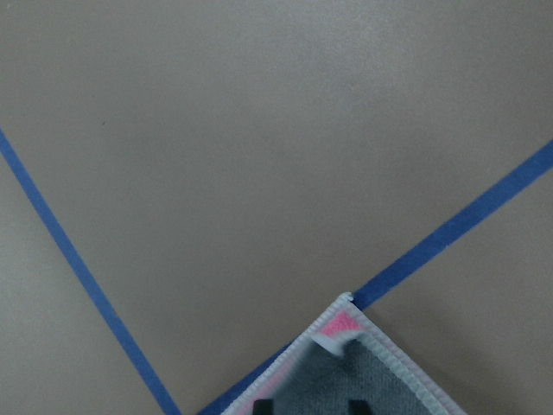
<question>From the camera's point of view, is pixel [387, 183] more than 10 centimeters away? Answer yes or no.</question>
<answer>yes</answer>
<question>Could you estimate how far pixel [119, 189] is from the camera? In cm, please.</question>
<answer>It's 25.8 centimeters away.</answer>
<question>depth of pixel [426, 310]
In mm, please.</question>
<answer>Approximately 204 millimeters.</answer>
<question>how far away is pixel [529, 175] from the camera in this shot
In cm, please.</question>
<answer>Close to 19.3 centimeters.</answer>
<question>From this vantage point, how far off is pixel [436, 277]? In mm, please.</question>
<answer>I'd estimate 203 millimeters.</answer>
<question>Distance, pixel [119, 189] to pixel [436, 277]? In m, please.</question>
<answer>Roughly 0.197 meters in a straight line.</answer>
